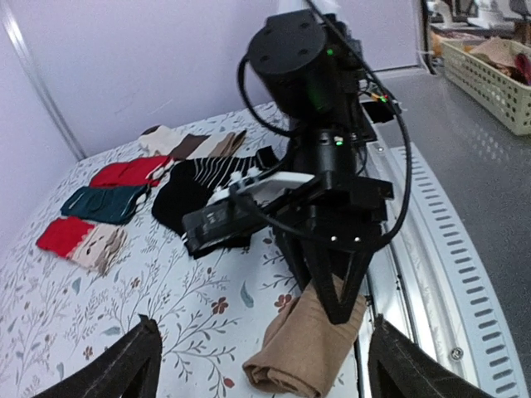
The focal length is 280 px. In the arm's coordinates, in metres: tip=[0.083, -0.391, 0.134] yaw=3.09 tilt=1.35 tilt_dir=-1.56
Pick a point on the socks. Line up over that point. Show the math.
Socks: at (298, 354)
Going straight down, the gripper lands at: (299, 385)
Offset right in the image ~ 0.001 m
Offset up in the image ~ 0.020 m
Image right, in the arm's axes = (cos(yaw), sin(yaw)) = (cos(3.09), sin(3.09)) = (-0.999, 0.052)
Image up, in the arm's axes = (-sin(yaw), cos(yaw)) = (-0.052, -0.999)
Move = offset right * image right + offset up * image up = 0.001 * (-0.999, 0.052) + 0.020 * (-0.052, -0.999) = (-0.002, -0.020) m
New position = tip + move = (0.083, -0.391) + (-0.002, -0.020) = (0.081, -0.411) m
Distance to move = sqrt((-0.002)**2 + (-0.020)**2) = 0.02010 m
Lined up before the move (within 0.02 m)? 0.02010 >= 0.02, so no
